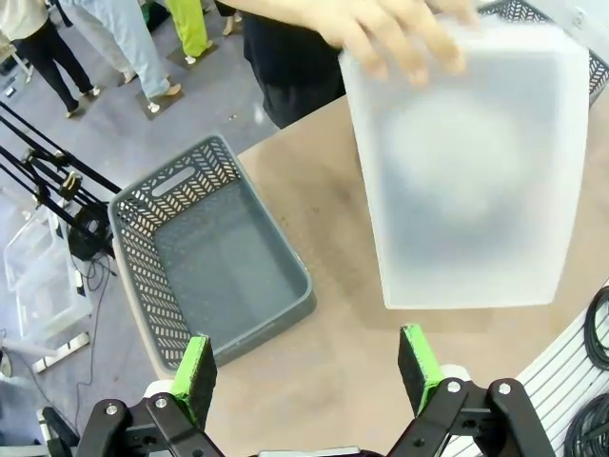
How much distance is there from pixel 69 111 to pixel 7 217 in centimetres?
100.2

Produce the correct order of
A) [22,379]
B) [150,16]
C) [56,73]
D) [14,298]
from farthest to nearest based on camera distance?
1. [150,16]
2. [56,73]
3. [14,298]
4. [22,379]

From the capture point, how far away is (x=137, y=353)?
1.42 metres

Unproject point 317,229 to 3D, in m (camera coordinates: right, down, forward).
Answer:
(0.023, 0.000, 0.559)

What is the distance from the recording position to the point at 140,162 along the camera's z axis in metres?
1.88

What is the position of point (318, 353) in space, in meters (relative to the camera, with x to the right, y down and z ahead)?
(0.022, 0.181, 0.483)

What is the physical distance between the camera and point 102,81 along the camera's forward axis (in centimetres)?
237.8

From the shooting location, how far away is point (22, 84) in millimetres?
2876

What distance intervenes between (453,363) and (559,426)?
0.24 metres

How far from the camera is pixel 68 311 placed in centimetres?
142.3

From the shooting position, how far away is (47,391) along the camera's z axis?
1408mm

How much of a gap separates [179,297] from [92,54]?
3354mm

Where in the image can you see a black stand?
(90, 229)

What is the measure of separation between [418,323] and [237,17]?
2.57 metres

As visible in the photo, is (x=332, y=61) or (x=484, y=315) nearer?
(x=484, y=315)

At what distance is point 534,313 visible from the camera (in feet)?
1.45

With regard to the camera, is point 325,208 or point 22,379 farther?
point 22,379

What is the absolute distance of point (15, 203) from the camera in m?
2.05
